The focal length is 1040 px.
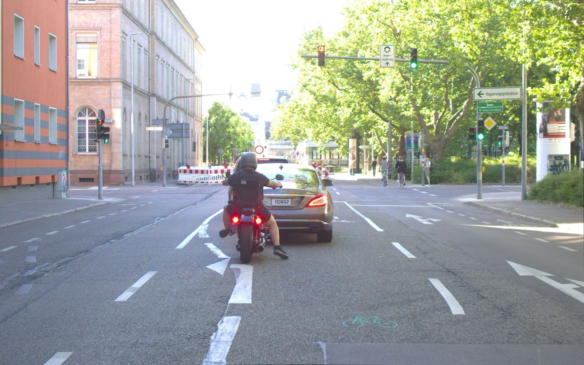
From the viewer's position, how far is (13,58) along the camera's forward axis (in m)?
32.6

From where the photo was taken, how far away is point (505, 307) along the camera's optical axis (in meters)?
11.0

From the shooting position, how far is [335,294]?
11865 millimetres

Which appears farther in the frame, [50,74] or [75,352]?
[50,74]

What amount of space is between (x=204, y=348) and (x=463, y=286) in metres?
5.18

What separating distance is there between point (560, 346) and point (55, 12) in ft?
106

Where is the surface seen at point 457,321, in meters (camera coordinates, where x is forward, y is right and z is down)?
(10.00, 1.61, 1.36)

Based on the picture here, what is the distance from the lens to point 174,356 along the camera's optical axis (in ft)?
26.7

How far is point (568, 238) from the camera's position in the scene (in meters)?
21.2

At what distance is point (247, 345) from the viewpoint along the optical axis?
8.59m

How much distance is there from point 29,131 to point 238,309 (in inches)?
1026

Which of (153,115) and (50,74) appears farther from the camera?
(153,115)

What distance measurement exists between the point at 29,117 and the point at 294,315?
26.6 meters

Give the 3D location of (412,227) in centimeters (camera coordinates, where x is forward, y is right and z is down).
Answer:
(2396, 281, 111)

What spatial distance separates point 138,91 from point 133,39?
3.16m

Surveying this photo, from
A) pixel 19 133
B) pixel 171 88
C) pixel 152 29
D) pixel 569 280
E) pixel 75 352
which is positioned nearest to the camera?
pixel 75 352

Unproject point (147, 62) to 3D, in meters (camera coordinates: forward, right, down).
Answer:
(65.45, -8.98, -7.25)

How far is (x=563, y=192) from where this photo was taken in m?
33.3

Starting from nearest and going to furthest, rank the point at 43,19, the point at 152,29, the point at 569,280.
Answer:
the point at 569,280 → the point at 43,19 → the point at 152,29

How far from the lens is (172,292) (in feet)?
39.1

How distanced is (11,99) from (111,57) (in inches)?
1047

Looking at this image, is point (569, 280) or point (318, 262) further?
point (318, 262)

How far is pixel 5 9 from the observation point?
105 ft
